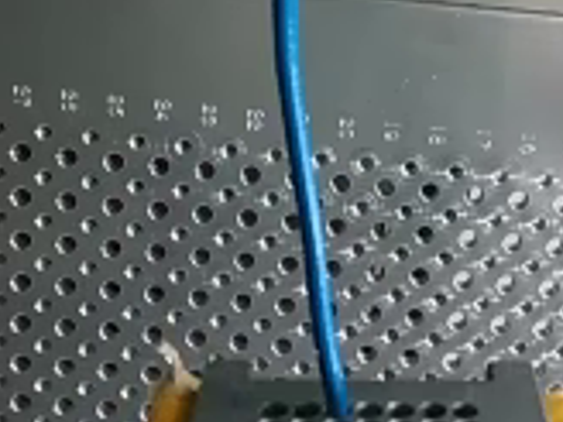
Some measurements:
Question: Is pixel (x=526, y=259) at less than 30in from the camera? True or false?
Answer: True

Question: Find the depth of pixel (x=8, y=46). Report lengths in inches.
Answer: It's roughly 17.7in from the lens.

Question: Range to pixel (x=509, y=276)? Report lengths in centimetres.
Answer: Close to 46.4cm.

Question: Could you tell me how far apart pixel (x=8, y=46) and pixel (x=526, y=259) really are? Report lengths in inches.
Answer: roughly 9.5in

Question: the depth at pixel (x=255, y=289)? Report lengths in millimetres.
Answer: Close to 472mm.

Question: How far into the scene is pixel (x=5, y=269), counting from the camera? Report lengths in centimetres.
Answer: Looks like 47.6cm.

